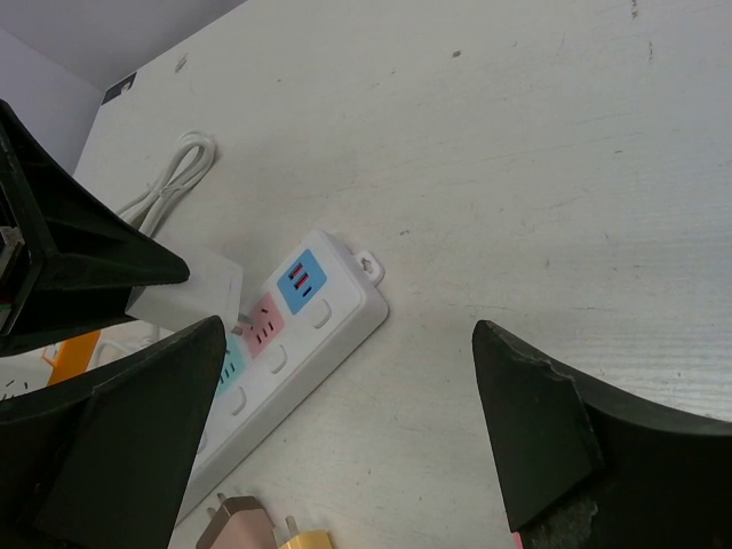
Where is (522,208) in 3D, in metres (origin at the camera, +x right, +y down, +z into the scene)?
(0.088, -0.041, 0.253)

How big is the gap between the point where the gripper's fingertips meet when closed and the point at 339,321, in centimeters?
11.5

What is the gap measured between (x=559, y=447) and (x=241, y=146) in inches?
17.34

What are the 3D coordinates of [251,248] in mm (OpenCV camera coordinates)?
(-101, -28, 391)

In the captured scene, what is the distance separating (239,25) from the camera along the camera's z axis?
559mm

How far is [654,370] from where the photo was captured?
19.1cm

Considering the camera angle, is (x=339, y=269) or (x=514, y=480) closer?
(x=514, y=480)

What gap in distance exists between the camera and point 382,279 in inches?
11.61

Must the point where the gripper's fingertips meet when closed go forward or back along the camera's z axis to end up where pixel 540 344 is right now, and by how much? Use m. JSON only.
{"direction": "forward", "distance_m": 0.073}

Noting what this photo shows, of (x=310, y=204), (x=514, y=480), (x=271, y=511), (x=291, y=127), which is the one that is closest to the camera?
(x=514, y=480)

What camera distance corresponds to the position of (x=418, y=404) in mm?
251

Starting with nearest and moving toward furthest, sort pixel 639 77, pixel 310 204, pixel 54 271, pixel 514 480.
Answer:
1. pixel 514 480
2. pixel 54 271
3. pixel 639 77
4. pixel 310 204

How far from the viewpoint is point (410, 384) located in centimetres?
25.8

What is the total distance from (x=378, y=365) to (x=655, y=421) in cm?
21.2

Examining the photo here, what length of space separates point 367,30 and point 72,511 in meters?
0.420

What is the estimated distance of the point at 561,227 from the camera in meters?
0.237

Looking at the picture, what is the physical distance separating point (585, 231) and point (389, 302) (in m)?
0.120

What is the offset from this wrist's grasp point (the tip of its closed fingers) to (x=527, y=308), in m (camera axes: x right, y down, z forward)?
(0.090, -0.003, 0.083)

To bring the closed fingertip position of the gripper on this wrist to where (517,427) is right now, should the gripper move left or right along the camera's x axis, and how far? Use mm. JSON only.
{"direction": "right", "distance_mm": 43}

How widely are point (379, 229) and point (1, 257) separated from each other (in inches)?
8.13

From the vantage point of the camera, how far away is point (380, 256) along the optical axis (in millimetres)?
303

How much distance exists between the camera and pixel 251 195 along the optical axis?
41.9 centimetres

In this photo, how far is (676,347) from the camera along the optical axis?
0.189 m

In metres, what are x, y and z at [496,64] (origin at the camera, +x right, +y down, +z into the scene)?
(0.088, -0.145, 0.298)

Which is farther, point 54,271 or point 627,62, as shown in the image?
point 627,62

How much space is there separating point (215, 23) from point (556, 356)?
628mm
